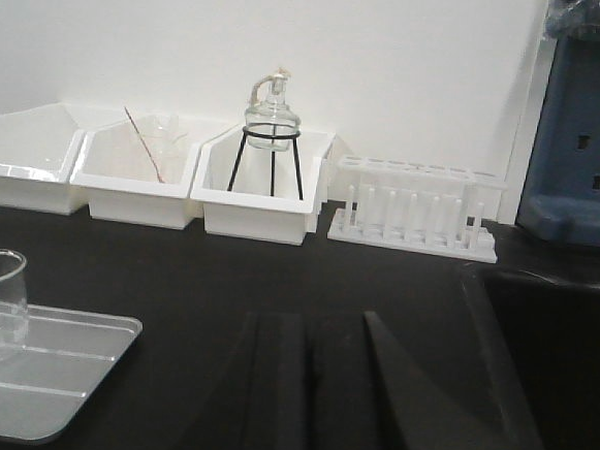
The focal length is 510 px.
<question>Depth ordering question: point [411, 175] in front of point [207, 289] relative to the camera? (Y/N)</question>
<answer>N</answer>
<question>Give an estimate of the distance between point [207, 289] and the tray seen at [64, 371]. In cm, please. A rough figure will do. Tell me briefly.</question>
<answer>Approximately 17cm.</answer>
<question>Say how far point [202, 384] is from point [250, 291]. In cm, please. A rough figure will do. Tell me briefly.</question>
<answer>About 15cm apart.</answer>
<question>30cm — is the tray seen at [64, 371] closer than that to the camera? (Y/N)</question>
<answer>N</answer>
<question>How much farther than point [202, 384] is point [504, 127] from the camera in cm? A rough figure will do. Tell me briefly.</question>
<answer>Roughly 37cm farther from the camera.</answer>
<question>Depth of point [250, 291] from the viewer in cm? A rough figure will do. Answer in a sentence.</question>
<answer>It's 54cm away.</answer>
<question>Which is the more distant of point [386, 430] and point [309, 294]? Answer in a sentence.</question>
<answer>Point [309, 294] is the farther one.</answer>
